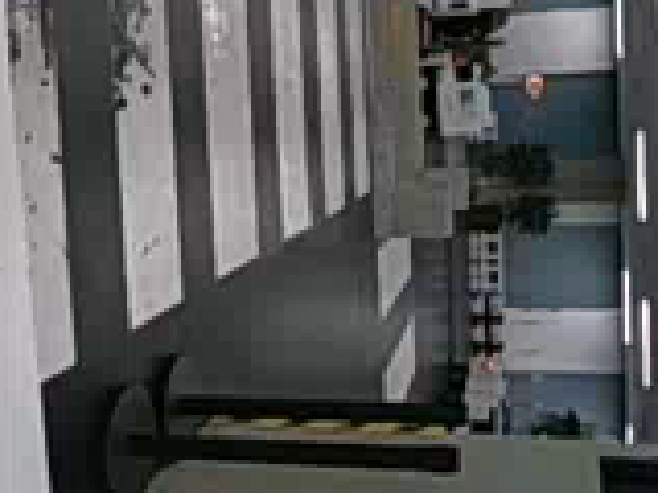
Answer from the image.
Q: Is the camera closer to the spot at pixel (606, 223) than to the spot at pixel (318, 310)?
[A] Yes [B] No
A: B
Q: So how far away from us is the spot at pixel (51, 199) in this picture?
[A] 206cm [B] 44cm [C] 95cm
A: A
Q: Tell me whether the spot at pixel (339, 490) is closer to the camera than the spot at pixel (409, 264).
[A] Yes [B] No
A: A
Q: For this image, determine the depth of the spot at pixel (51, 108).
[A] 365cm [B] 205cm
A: B
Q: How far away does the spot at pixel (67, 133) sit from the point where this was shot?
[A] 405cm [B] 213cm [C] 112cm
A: B
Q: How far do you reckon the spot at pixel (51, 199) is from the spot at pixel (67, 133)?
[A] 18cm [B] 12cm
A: A
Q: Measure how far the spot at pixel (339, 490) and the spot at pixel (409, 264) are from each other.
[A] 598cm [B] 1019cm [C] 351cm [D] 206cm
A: A
